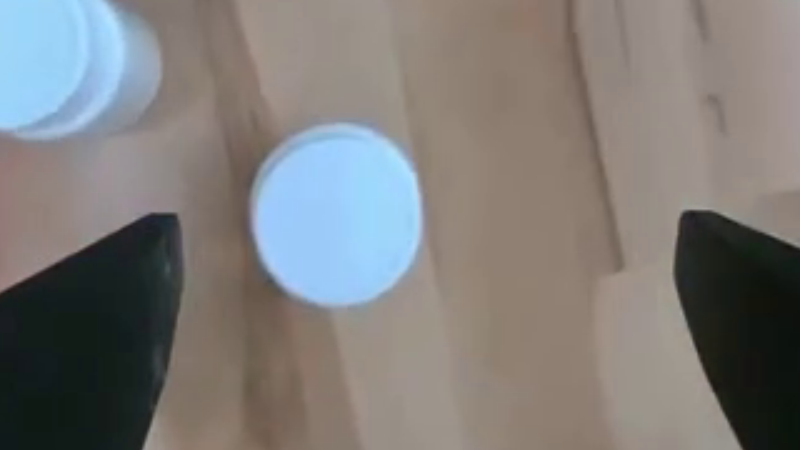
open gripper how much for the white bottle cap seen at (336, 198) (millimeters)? About 35 millimeters
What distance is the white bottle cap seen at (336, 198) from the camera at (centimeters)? About 17.2 centimeters
